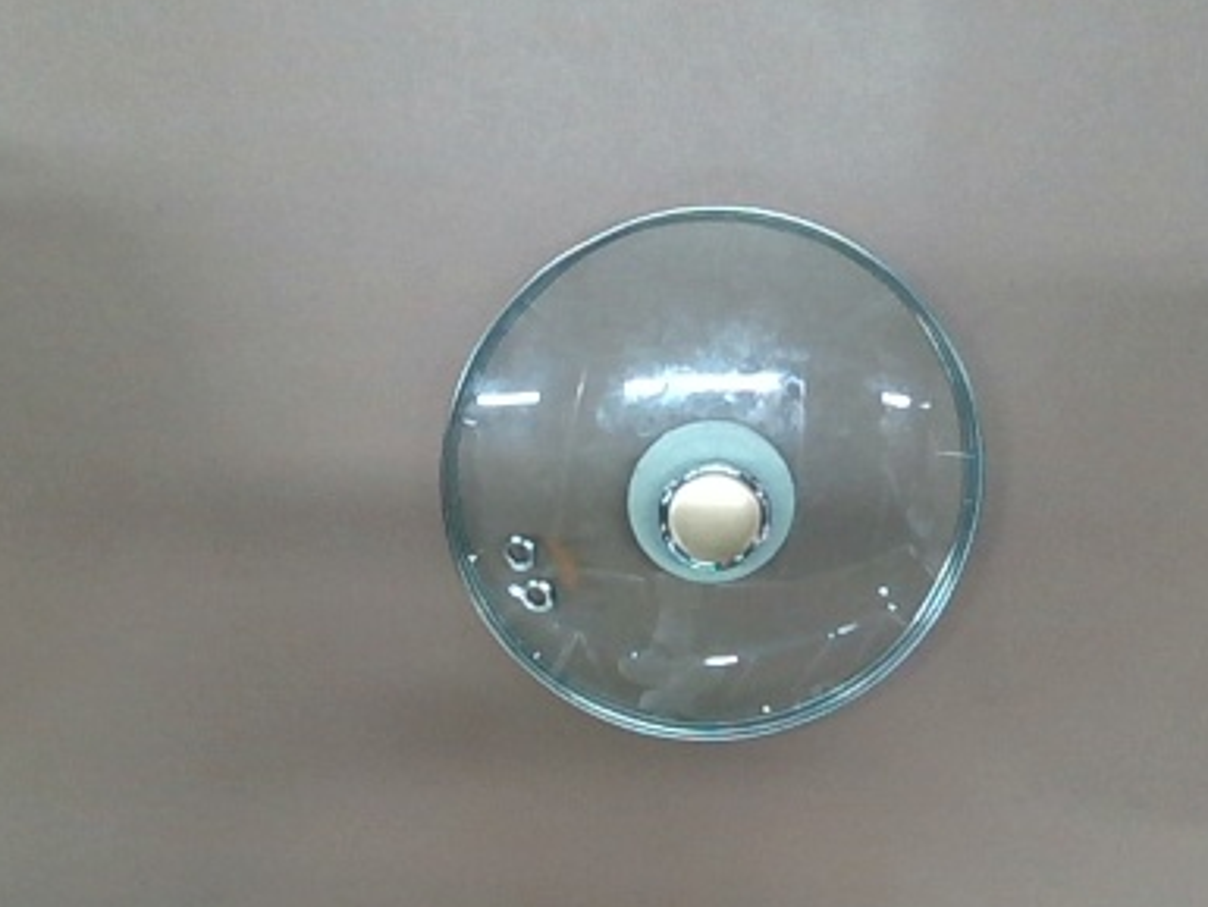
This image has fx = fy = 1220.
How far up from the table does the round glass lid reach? Around 5.9 cm
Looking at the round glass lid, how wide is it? Around 23.8 cm
